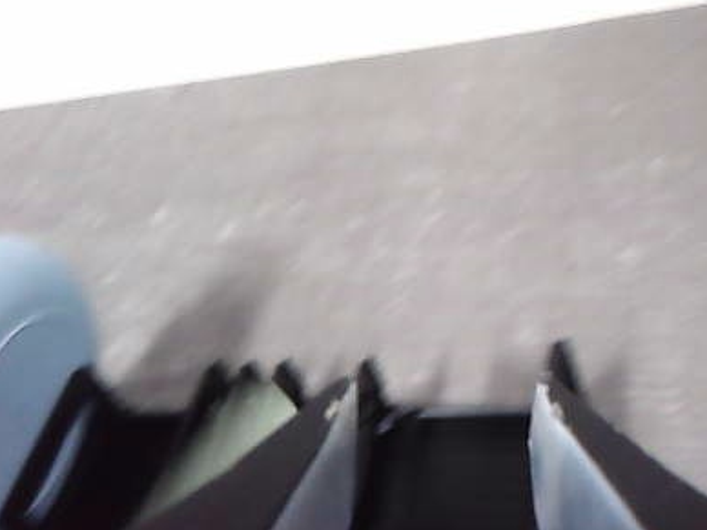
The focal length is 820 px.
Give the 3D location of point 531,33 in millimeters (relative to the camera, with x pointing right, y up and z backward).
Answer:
(159, 208, -720)

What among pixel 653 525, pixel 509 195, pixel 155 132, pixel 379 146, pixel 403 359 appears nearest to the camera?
pixel 653 525

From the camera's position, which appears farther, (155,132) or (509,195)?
(155,132)

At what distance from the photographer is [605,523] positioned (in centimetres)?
9.1

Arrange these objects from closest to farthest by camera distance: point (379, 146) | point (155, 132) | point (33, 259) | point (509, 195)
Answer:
1. point (33, 259)
2. point (509, 195)
3. point (379, 146)
4. point (155, 132)

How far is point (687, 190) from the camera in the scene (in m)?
0.541

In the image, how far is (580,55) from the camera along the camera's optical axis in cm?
67.5

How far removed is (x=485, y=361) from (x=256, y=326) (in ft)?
0.586

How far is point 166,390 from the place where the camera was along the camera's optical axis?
597 millimetres

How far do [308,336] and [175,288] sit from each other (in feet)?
0.457

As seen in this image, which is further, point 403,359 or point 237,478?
point 403,359

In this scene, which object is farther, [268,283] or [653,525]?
[268,283]

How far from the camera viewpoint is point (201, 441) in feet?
1.523

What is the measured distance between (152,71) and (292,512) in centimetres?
85.2

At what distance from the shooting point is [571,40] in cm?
69.2

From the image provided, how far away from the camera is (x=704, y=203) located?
0.529 m

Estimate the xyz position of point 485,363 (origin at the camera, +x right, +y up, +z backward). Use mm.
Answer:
(83, -62, -512)

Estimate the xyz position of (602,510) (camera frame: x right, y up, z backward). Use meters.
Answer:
(0.028, -0.028, -0.092)

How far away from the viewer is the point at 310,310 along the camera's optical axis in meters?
0.596

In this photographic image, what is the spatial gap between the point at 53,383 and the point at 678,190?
415mm

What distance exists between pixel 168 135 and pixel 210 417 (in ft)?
1.345

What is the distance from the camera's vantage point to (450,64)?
730 mm

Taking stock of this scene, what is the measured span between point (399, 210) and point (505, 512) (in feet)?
0.869
